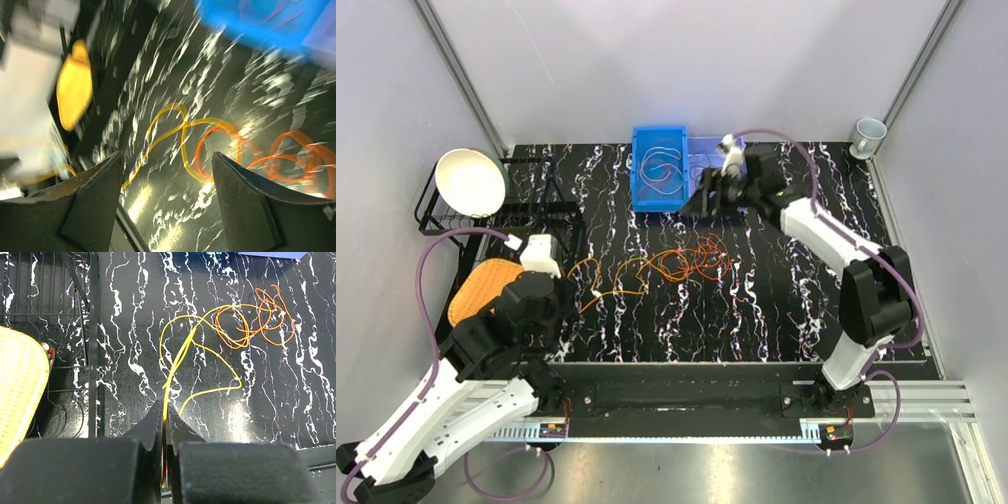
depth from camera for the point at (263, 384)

about 406 mm

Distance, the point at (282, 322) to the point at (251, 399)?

about 192 mm

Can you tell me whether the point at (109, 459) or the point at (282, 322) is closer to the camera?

the point at (109, 459)

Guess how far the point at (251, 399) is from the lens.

about 395 mm

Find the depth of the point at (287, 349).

about 433 mm

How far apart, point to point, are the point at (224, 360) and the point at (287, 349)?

about 151 mm

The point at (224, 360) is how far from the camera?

about 398 mm

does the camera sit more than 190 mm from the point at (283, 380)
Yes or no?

yes

